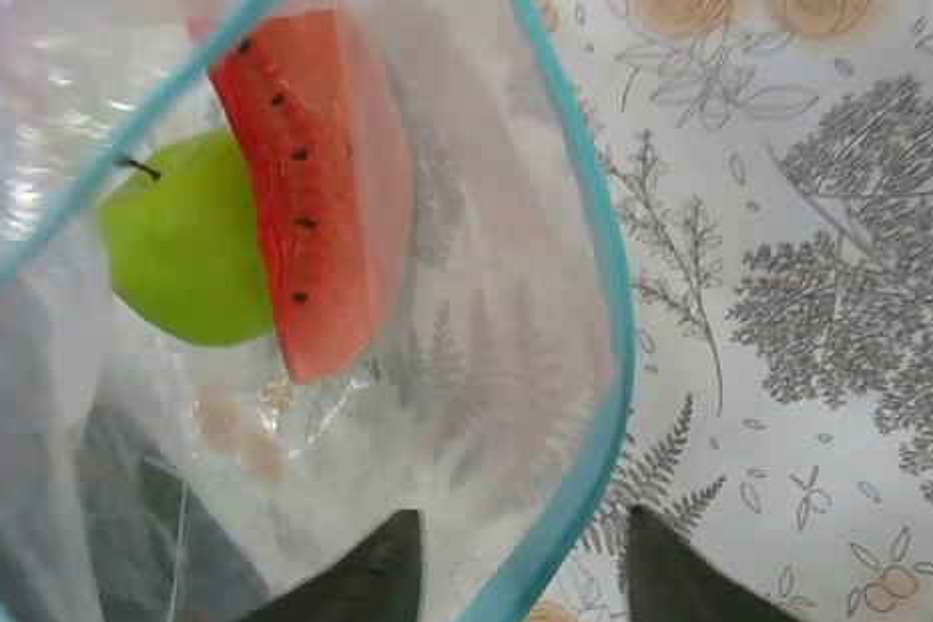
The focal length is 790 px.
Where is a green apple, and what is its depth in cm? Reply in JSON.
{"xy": [179, 225], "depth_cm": 26.5}
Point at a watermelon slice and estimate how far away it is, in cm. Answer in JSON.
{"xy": [303, 91], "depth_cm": 26.4}
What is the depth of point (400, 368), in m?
0.320
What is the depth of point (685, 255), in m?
0.241
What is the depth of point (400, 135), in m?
0.294
